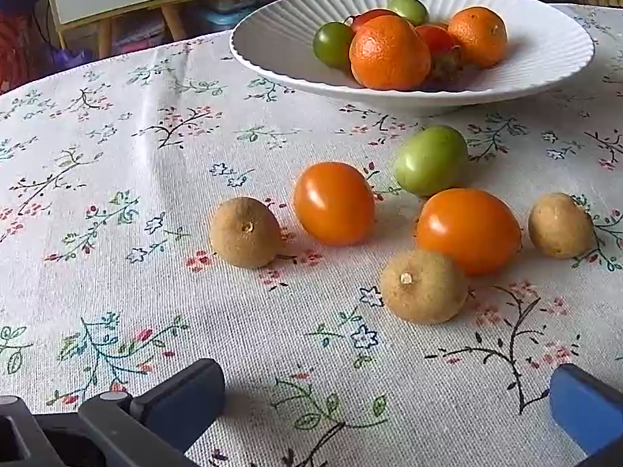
Moving the white ribbed plate at [551, 46] away from the photo's centre by pushing: which side is the pusher on, left or right? left
Trimming one side off the image so that the white ribbed plate at [551, 46] stays in, which side goes, the left or right? left
